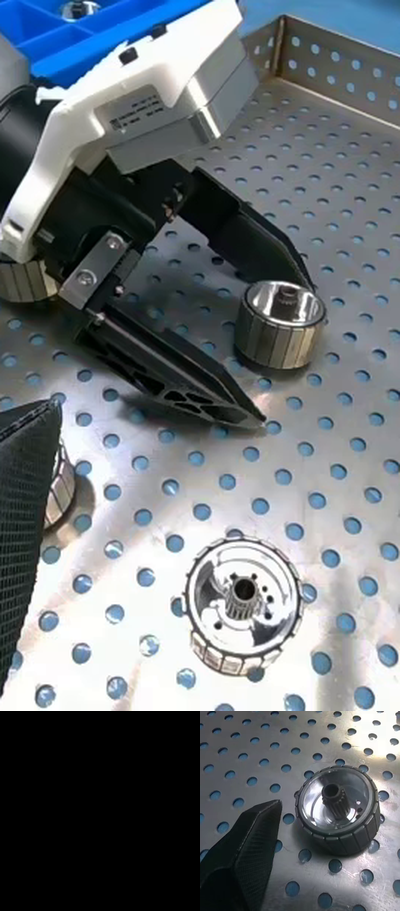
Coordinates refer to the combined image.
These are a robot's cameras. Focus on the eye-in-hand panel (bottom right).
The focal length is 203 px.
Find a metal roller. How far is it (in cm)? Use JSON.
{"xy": [338, 809], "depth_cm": 8.1}
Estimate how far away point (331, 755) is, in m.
0.131
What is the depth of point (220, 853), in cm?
6.1
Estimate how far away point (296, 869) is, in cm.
9.3
